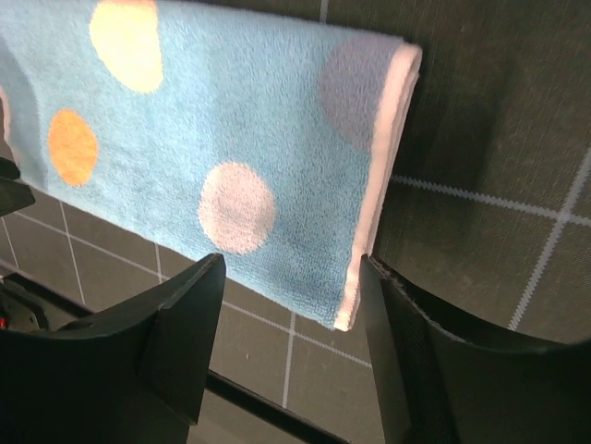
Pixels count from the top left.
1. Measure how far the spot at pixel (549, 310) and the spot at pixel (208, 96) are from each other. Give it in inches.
6.7 inches
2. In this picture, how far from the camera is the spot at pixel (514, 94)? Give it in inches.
4.9 inches
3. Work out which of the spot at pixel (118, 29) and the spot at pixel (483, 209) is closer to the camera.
the spot at pixel (483, 209)
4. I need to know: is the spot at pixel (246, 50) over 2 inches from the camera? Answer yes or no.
yes
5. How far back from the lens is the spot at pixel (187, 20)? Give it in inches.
6.1 inches
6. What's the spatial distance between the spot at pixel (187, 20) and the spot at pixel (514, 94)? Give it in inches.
5.3 inches
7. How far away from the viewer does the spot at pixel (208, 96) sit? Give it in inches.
6.4 inches
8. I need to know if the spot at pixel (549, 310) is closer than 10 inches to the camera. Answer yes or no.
yes
